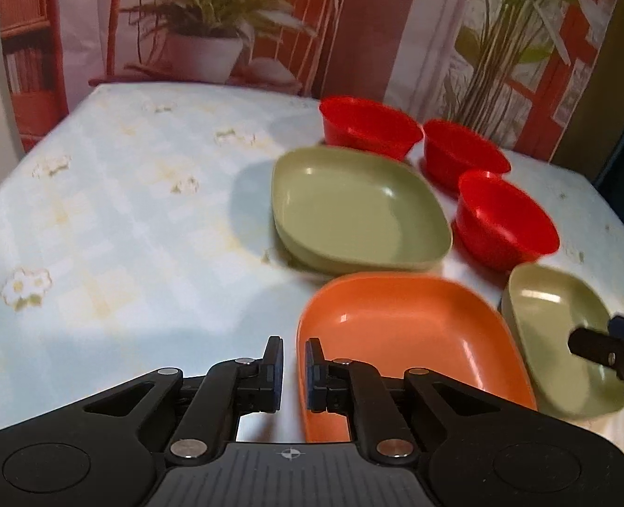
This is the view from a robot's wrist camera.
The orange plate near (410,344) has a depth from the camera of 22 cm.
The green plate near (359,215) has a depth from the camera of 30 cm.
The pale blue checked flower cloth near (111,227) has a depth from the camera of 24 cm.
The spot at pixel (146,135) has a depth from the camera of 34 cm.
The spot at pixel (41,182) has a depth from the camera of 26 cm.
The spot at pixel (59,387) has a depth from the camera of 15 cm.
